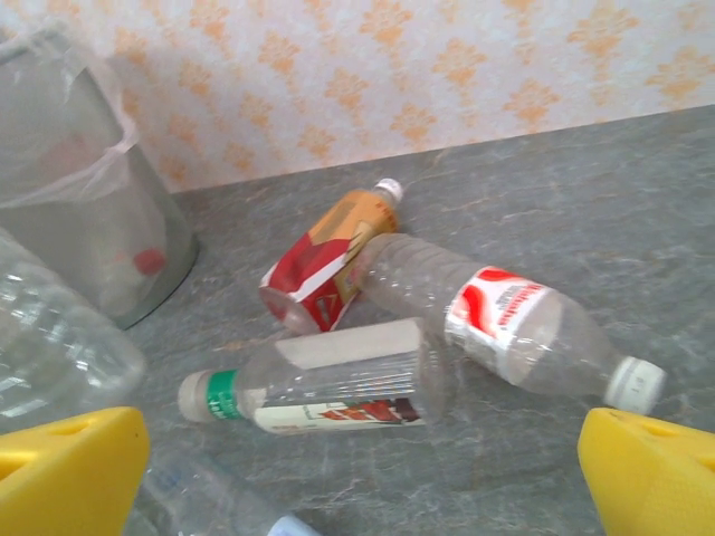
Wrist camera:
The camera's distance to the spot at pixel <95, 518> comes out to 77 millimetres.
The spot at pixel <161, 46> is at a depth of 579 millimetres.
Comparing the spot at pixel <266, 120> with the spot at pixel <673, 132>, the object at greater depth is the spot at pixel <266, 120>.
In camera coordinates, the spot at pixel <535, 20> has a depth of 441 millimetres.
The actual distance between the spot at pixel <279, 450> and the spot at pixel <266, 120> is close to 455 millimetres.
The spot at pixel <318, 501> lies at roughly 289 millimetres from the camera.
By my estimate, the spot at pixel <279, 450> is 326 millimetres from the camera.
